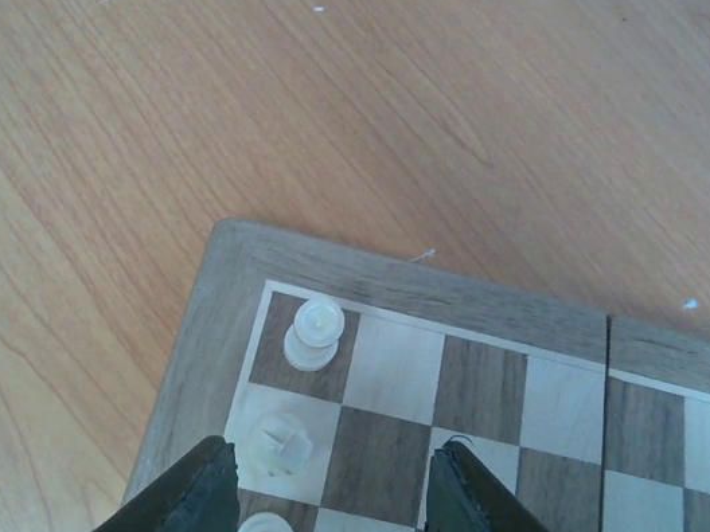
the surface at <219, 382> depth (mm):
159
distance from camera to the surface at <546, 117> (mm):
252
camera range to the surface at <412, 233> (mm):
217
distance camera to the surface at <525, 453> (mm):
168
real distance the surface at <546, 117> to the surface at <556, 75> (mm):
26
